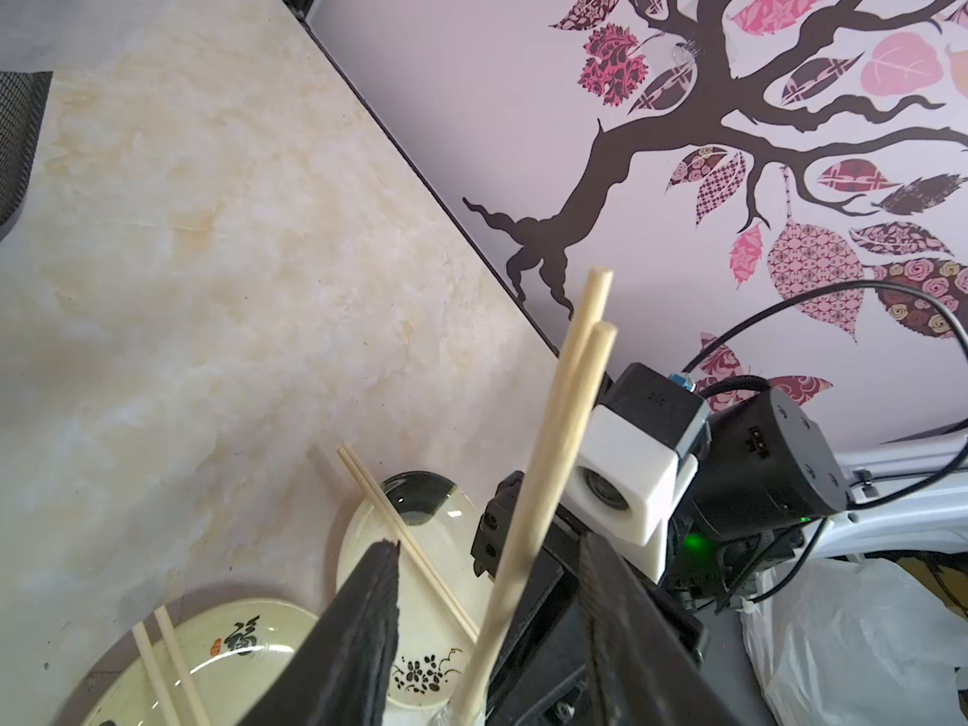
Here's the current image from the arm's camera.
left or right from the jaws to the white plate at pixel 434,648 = left
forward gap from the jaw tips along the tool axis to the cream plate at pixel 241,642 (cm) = 9.0
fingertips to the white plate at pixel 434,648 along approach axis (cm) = 13.3
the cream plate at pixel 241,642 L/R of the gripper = left
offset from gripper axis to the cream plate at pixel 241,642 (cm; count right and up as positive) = (-14.5, -19.3)
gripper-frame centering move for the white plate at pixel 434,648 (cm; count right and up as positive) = (-3.9, -28.0)
